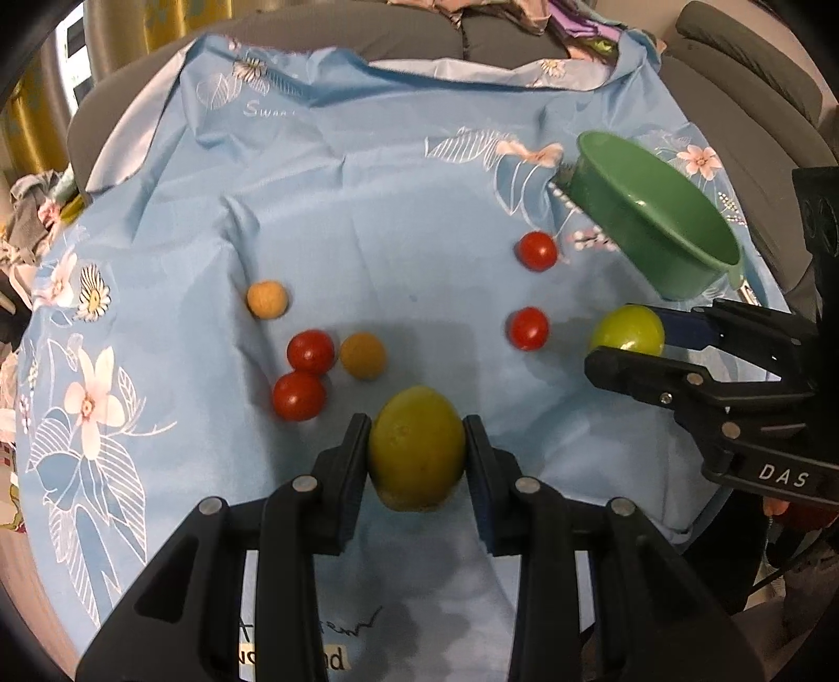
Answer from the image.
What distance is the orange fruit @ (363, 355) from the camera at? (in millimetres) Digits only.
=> 171
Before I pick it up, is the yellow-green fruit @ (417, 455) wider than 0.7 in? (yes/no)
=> Yes
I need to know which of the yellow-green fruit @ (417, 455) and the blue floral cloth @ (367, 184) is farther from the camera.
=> blue floral cloth
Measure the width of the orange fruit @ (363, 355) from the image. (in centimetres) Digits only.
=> 2.8
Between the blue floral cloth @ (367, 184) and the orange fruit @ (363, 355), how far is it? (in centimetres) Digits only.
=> 17.9
